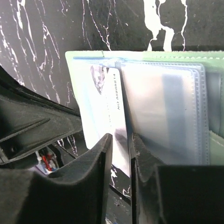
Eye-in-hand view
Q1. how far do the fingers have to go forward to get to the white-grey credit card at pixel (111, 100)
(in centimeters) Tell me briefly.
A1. Approx. 2.2 cm.

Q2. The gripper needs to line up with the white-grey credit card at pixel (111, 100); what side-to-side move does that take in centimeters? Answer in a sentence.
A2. I'd say 0.6 cm to the left.

